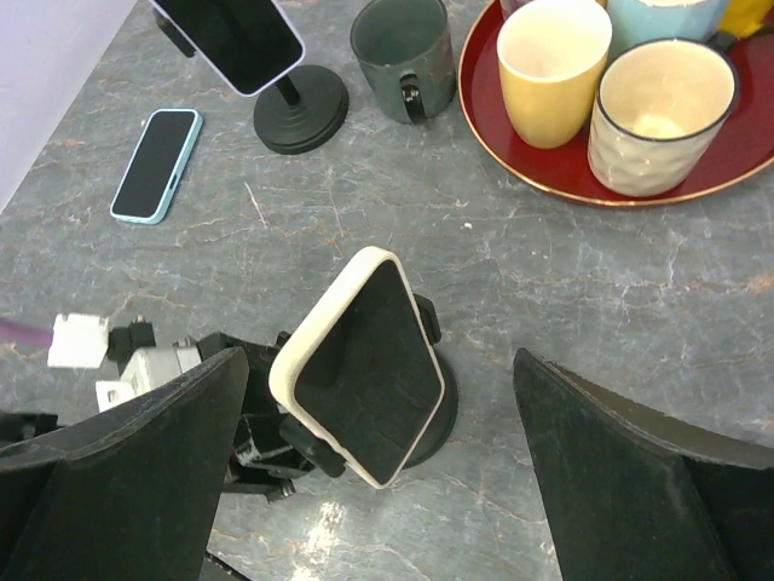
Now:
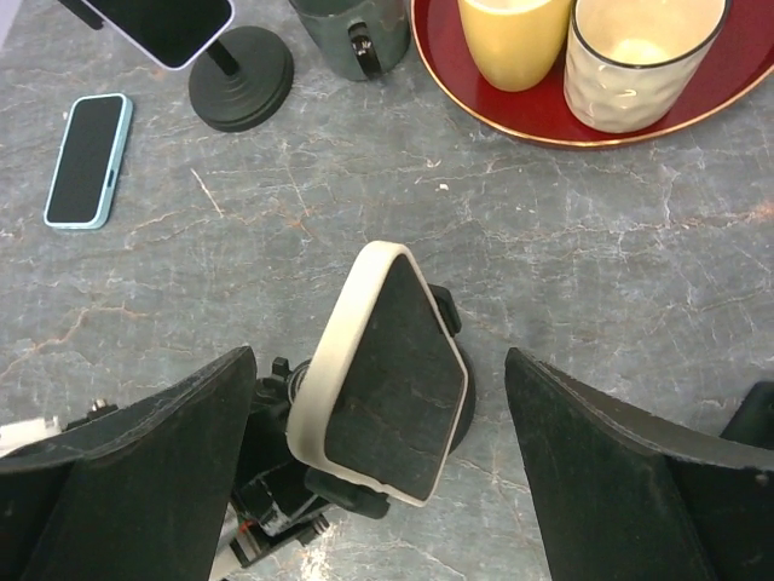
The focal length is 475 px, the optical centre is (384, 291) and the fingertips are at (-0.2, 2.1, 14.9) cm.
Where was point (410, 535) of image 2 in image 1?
[394, 541]
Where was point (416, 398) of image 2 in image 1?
[396, 392]
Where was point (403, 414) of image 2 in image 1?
[381, 403]
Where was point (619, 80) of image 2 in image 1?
[635, 150]
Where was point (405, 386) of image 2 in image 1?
[390, 380]
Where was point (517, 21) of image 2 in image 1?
[548, 88]
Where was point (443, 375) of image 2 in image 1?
[424, 379]
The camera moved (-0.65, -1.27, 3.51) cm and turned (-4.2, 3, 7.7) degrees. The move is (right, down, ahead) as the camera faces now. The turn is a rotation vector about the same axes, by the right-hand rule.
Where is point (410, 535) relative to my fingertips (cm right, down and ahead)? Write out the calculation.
Same point in image 1: (394, 541)
Lens distortion: small
With the camera's turn undone = (394, 541) rotated by (4.2, -3, -7.7) degrees = (399, 496)
Parallax in y = 496 - 535 = -39 px
Pixels from centre = 496 - 291 = 205 px
Depth = (focal length · move down - pixels from centre · move ahead) / parallax = (475 · (-1.27) - 205 · 3.51) / (-39) = (-603.25 - 719.55) / (-39) = -1322.8 / (-39) = 33.9 cm
Right of the camera = (x - centre x) · depth / focal length = (410 - 384) · 33.9 / 475 = 1.9 cm
Down from the camera = (y - centre y) · depth / focal length = (535 - 291) · 33.9 / 475 = 17.4 cm
From the fingertips = (right, down, depth) - fingertips = (1.9, 17.4, 33.9) - (-0.2, 2.1, 14.9) = (2.1, 15.3, 19.0) cm
Between the fingers? no
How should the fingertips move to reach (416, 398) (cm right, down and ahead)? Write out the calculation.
Same point in image 1: (396, 392)
Lens distortion: small
With the camera's turn undone = (396, 392) rotated by (4.2, -3, -7.7) degrees = (382, 355)
Parallax in y = 355 - 398 = -43 px
Pixels from centre = 355 - 291 = 64 px
Depth = (focal length · move down - pixels from centre · move ahead) / parallax = (475 · (-1.27) - 64 · 3.51) / (-43) = (-603.25 - 224.64) / (-43) = -827.89 / (-43) = 19.3 cm
Right of the camera = (x - centre x) · depth / focal length = (416 - 384) · 19.3 / 475 = 1.3 cm
Down from the camera = (y - centre y) · depth / focal length = (398 - 291) · 19.3 / 475 = 4.3 cm
From the fingertips = (right, down, depth) - fingertips = (1.3, 4.3, 19.3) - (-0.2, 2.1, 14.9) = (1.5, 2.2, 4.4) cm
Between the fingers? no
